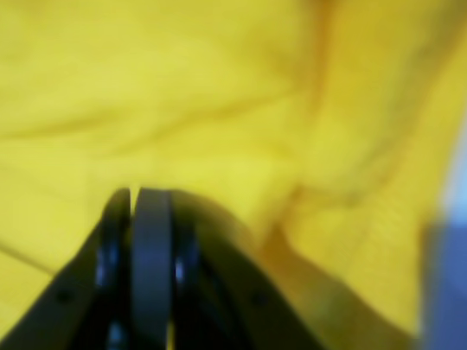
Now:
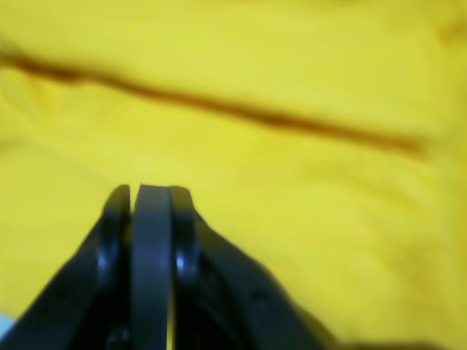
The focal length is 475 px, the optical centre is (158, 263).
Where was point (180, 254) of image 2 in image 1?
on the gripper
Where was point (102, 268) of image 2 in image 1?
on the gripper
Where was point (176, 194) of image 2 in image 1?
on the gripper
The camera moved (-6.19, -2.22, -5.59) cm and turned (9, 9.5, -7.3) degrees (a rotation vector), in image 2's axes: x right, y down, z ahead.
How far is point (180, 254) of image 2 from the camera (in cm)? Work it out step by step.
In image 1: it moves with the camera, so can't triangulate
Estimated depth ~ 9.3 cm
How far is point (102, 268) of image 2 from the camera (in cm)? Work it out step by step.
In image 1: it moves with the camera, so can't triangulate
Estimated depth ~ 8.9 cm
